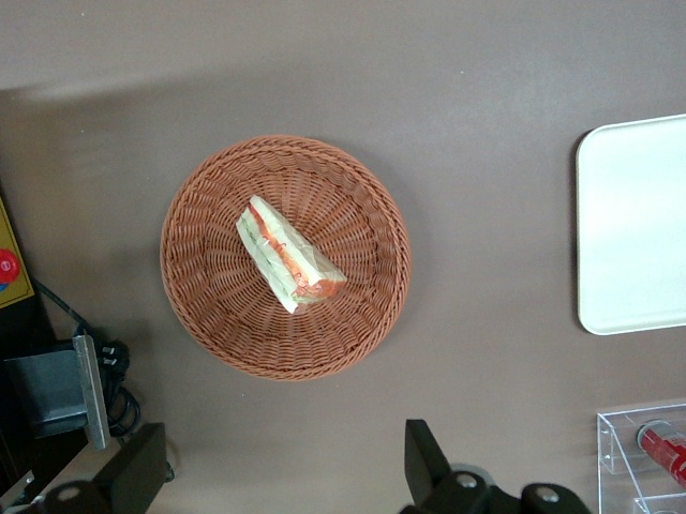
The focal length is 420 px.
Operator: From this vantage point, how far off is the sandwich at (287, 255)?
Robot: Estimated at 43.0 centimeters.
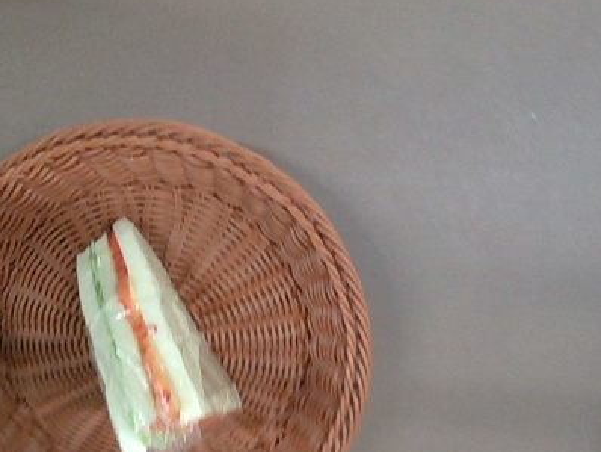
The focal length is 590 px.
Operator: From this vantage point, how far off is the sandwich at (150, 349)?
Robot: Estimated at 31.1 centimeters.
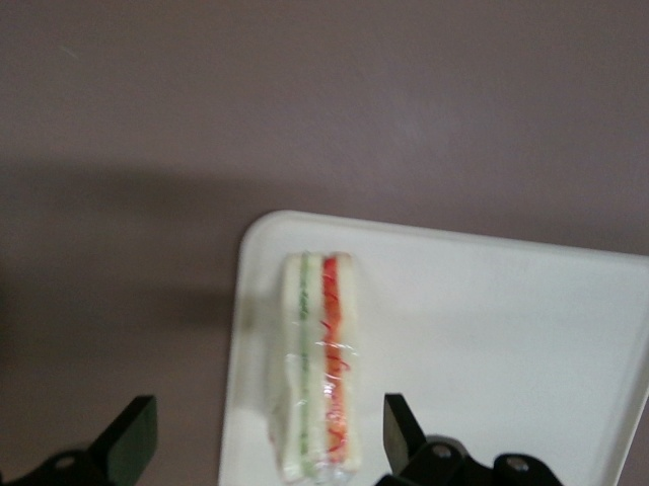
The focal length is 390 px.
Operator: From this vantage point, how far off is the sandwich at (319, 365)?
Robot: Estimated at 23.9 centimeters.
